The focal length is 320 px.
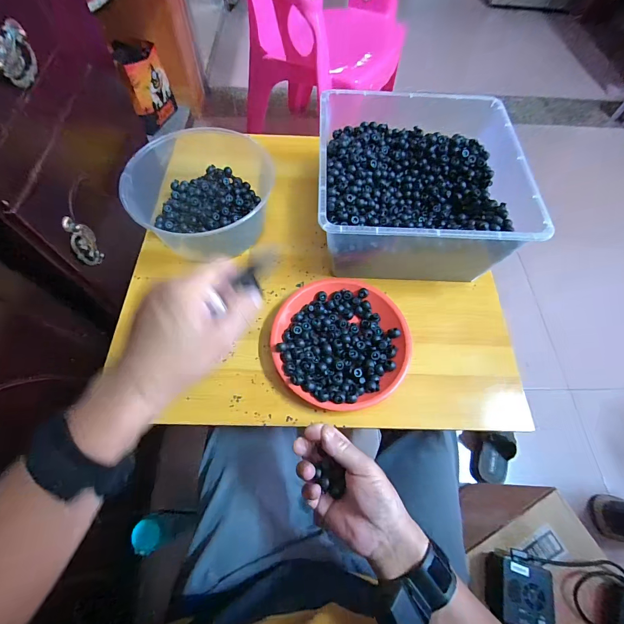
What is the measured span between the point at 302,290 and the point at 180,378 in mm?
277

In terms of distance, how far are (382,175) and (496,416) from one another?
402mm

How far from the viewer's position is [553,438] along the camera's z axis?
3.403 ft

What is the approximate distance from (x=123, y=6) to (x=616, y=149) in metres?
2.018

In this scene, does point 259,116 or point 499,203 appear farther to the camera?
point 259,116

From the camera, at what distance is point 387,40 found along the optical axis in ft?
3.380

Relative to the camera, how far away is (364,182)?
50.4 centimetres

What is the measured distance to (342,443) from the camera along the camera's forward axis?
344mm

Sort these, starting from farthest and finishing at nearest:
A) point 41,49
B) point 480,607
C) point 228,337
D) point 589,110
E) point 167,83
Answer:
point 589,110, point 167,83, point 41,49, point 480,607, point 228,337

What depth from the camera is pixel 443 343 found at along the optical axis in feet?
1.597

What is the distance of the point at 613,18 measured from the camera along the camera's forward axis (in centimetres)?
139.1

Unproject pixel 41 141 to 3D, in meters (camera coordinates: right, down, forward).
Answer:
(-0.328, -0.207, 0.389)

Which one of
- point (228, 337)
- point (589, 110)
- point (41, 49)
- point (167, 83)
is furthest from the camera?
point (589, 110)

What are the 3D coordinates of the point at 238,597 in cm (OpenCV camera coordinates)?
(-8.5, 32.7, 36.9)

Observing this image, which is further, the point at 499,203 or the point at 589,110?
the point at 589,110

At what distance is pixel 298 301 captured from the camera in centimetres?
49.1

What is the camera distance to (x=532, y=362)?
1.066 meters

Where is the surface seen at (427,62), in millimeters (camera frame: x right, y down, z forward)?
(688, -1491, 1921)

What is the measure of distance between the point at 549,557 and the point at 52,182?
90.8cm

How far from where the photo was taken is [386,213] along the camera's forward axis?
1.697 feet

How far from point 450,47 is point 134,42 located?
1663 mm

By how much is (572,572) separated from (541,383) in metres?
0.670

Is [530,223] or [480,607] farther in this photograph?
[530,223]
